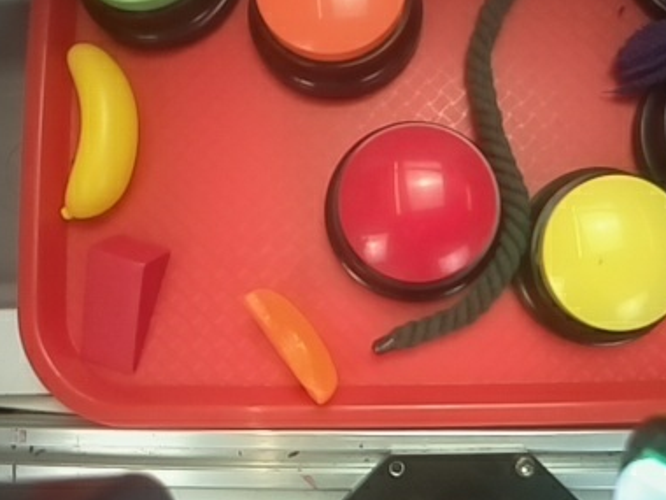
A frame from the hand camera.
If a robot misplaced the red wedge onto the red button at 414,204's location, which direction in the image fixes it, left or right?
left
Reading across the image the way English is read, which one comes earlier, the yellow button at 610,251 or the banana?
the banana
Which way would a fan aimed from the yellow button at 610,251 at the banana push the air, right or left as seen by the camera?
left
In a Ken Burns effect going from the red button at 414,204 to the red wedge, does the view drift left or right?
left
